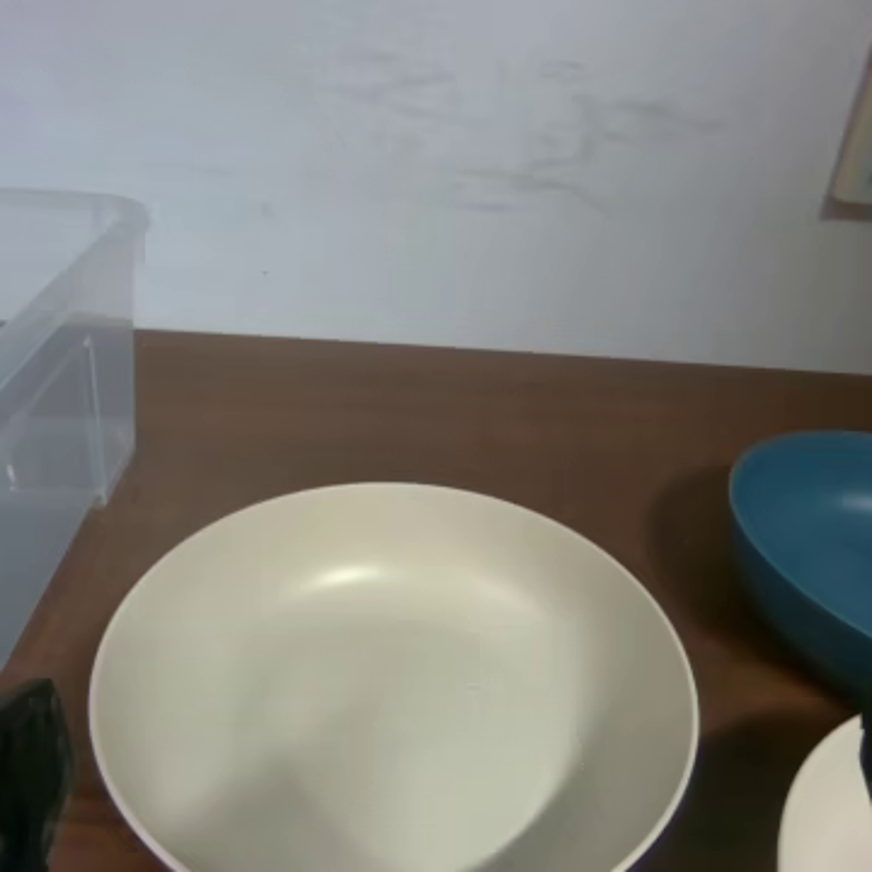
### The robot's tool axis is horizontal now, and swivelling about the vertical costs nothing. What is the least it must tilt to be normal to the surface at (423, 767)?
89 deg.

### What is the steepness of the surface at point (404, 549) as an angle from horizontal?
63 deg.

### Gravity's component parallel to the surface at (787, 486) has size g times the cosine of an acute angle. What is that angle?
27 deg.

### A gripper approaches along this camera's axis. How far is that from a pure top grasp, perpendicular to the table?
60 deg.

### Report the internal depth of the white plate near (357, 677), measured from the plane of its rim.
50 mm.

